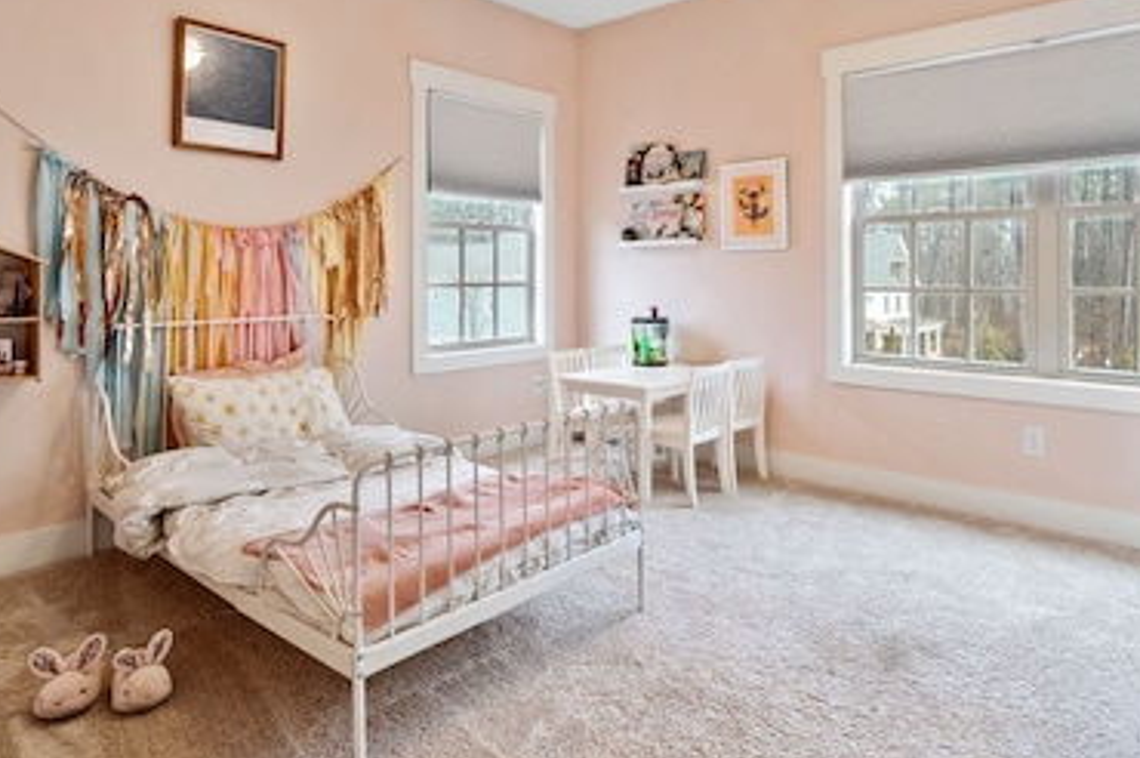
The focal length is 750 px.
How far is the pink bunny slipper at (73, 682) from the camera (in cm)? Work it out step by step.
Edges: (105, 634), (33, 718)
Physical size across the line of sight ≈ 29.3 cm
Size in pixels = √((105 − 33)² + (718 − 634)²) = 111 px
Distance = focal length × physical size / size in pixels = 750 × 29.3 / 111 = 198.0 cm
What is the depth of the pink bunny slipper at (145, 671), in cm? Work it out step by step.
Edges: (151, 635), (151, 710)
Physical size across the line of sight ≈ 20.1 cm
Size in pixels = 710 − 635 = 75 px
Distance = focal length × physical size / size in pixels = 750 × 20.1 / 75 = 201.0 cm
